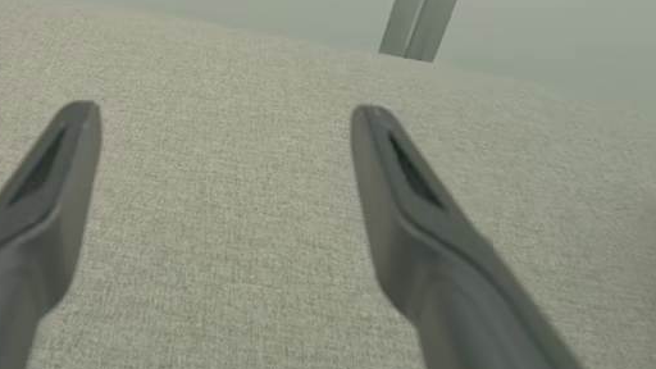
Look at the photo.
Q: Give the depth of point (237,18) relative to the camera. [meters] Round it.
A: 0.80
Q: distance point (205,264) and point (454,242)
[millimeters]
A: 206
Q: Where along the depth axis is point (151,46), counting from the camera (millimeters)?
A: 427
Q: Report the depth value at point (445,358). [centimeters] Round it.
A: 8
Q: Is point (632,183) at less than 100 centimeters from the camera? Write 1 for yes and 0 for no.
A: 1
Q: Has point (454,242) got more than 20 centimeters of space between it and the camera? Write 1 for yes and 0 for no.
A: 0
